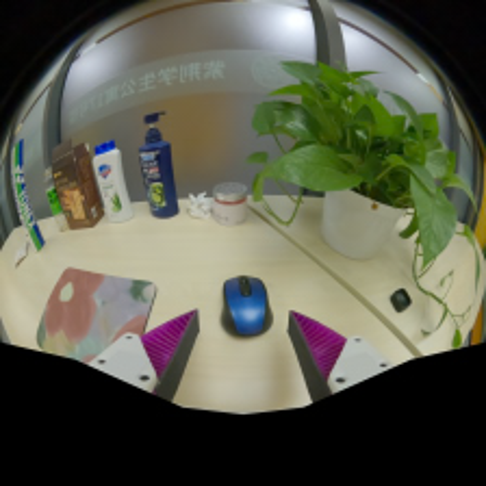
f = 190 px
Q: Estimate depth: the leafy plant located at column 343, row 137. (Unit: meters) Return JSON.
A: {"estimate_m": 0.240}
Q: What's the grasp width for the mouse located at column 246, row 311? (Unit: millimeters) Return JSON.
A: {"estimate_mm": 50}
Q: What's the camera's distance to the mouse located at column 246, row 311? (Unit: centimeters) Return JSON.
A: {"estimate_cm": 20.2}
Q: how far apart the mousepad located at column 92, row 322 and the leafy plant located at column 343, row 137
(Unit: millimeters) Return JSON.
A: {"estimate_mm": 487}
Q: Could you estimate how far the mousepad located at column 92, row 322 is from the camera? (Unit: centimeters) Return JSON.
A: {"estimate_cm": 19.3}
